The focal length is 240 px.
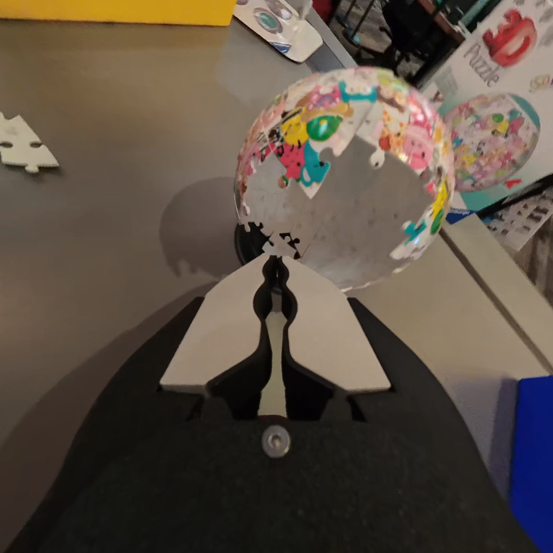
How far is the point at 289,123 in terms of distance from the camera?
0.102m

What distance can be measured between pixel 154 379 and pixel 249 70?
1.213 ft

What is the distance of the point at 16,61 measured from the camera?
170 millimetres

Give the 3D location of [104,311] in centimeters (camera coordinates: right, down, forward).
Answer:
(-9.9, 2.0, 13.7)

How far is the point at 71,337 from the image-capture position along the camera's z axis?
12.6 cm

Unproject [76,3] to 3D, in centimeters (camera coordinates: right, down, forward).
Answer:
(-16.3, -22.3, 19.5)

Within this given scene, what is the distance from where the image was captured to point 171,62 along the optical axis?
24.1cm

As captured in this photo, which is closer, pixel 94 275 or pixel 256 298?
pixel 256 298

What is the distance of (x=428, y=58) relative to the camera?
1803mm

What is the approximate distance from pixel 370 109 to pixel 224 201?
13.9cm

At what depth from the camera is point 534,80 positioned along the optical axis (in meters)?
0.263

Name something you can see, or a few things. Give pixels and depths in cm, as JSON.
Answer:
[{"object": "box", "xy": [499, 117], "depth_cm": 29.4}]

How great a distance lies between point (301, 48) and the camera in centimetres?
38.1

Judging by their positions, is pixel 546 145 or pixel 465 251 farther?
pixel 465 251

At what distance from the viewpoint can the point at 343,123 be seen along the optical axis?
93mm

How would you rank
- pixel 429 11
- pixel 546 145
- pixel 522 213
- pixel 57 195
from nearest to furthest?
pixel 57 195, pixel 546 145, pixel 429 11, pixel 522 213

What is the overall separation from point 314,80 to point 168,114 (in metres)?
0.166

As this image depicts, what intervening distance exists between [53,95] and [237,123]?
0.147 metres
